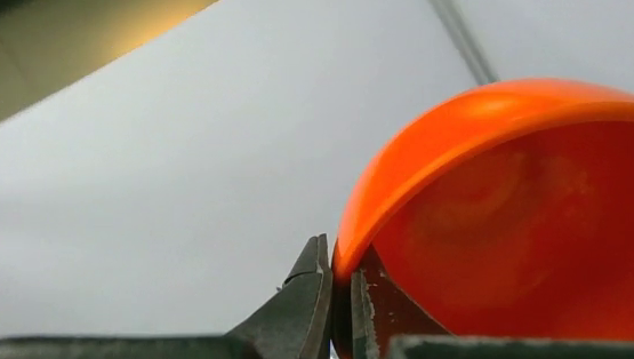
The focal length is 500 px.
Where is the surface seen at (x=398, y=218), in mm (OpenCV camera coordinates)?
(27, 13, 162)

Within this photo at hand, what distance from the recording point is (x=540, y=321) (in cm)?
16.4

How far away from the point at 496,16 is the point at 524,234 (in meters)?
0.763

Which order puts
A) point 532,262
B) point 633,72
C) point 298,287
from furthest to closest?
1. point 633,72
2. point 532,262
3. point 298,287

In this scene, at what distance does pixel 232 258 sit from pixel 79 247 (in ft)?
0.816

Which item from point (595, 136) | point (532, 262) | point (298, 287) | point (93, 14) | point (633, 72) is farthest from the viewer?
point (93, 14)

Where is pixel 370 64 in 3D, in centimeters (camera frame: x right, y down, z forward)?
(10.1, -21.4, 91.8)

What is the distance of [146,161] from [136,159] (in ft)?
0.055

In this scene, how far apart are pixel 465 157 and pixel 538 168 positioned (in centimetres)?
7.4

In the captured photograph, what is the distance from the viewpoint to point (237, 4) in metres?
0.878

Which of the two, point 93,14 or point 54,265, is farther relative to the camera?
point 93,14

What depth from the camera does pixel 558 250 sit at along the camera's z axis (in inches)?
6.50

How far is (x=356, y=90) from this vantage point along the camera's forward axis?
914 mm

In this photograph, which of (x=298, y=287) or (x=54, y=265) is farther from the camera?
(x=54, y=265)

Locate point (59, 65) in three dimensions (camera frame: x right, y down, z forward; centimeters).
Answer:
(-104.9, -46.6, 207.9)

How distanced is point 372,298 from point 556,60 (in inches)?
31.49

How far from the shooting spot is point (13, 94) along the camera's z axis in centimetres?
204.5

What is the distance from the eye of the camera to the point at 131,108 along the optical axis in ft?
2.788

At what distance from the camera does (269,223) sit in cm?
88.6

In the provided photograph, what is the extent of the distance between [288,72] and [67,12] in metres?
1.618

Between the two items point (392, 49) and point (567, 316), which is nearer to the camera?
point (567, 316)

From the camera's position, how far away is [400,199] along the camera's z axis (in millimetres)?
105

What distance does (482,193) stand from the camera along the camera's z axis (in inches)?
6.57
